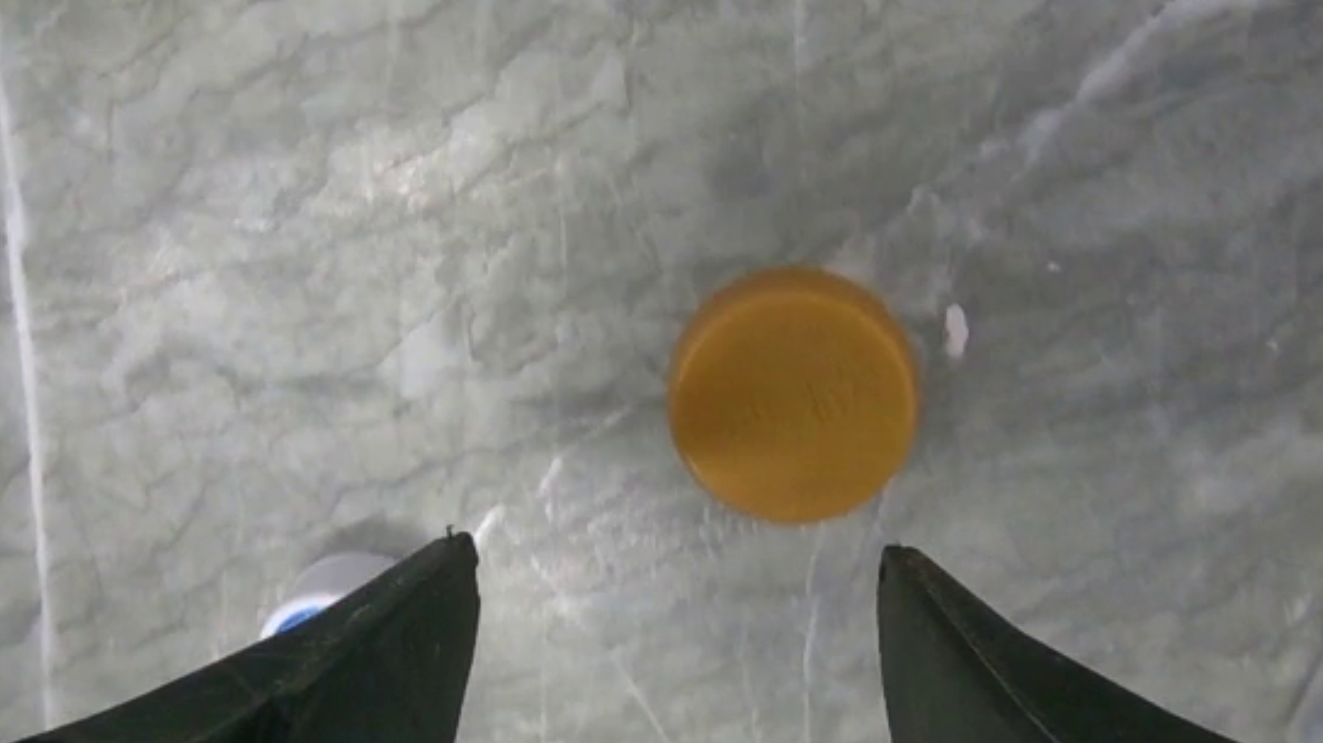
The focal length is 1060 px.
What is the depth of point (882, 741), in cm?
19.6
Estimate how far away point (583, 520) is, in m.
0.184
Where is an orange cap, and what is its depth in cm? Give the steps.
Pixel: (790, 384)
Endpoints: (793, 268), (793, 520)
Size in pixels = 520 − 268 = 252 px
Real size ≈ 4.0 cm
Depth = focal length × real size ÷ size in pixels = 1060 × 4.0 ÷ 252 = 16.8 cm
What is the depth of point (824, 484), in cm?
16.6
